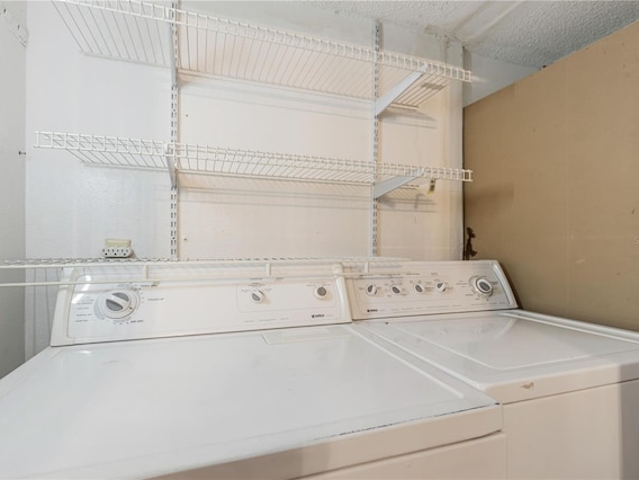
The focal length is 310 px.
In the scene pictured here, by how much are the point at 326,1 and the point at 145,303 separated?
4.56ft

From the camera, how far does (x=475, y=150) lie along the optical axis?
1556 mm

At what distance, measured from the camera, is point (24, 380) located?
0.59 metres

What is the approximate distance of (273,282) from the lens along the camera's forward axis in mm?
998

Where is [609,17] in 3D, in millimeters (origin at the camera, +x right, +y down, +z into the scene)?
(1288, -990, 1394)

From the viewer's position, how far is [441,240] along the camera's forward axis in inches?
61.7

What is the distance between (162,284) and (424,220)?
1.19m

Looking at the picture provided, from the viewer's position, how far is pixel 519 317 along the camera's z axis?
3.79 ft

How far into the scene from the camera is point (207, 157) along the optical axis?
1169 millimetres

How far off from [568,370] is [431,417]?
14.2 inches

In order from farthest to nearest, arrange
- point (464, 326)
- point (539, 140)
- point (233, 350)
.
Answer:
point (539, 140)
point (464, 326)
point (233, 350)

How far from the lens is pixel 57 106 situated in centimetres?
105

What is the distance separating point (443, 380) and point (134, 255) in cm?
108

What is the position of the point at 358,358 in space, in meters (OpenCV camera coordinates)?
(0.09, 0.28, 0.72)

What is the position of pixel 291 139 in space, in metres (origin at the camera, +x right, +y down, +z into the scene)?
(-0.12, -0.43, 1.31)

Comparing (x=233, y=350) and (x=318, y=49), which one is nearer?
(x=233, y=350)

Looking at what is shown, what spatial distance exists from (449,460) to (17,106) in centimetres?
150

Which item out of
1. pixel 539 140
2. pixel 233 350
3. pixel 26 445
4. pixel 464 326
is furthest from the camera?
pixel 539 140

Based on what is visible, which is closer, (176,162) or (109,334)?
(109,334)

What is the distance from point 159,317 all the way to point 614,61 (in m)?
1.63

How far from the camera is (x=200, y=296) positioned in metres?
0.91

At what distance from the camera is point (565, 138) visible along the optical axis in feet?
3.82
